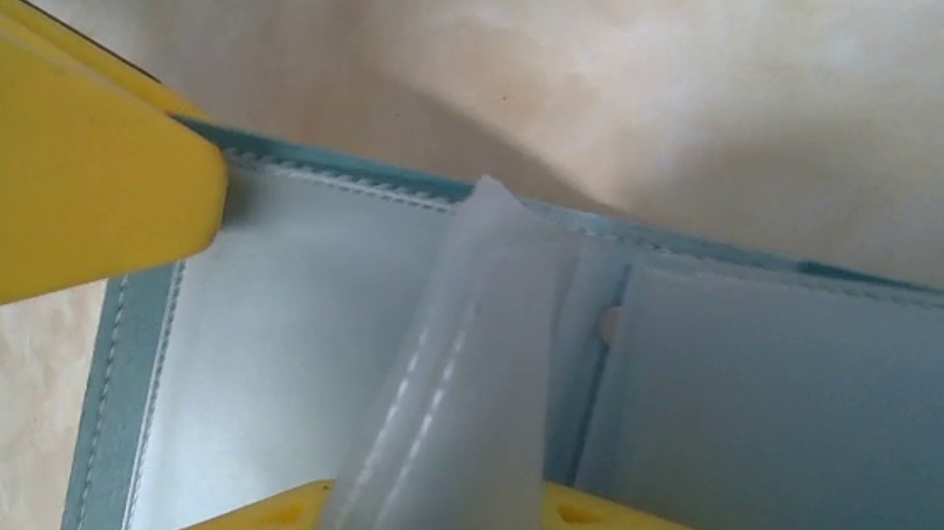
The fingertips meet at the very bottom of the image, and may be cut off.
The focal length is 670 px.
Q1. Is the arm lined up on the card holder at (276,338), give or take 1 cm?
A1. no

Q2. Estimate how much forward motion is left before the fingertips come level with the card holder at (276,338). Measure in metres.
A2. About 0.025 m.

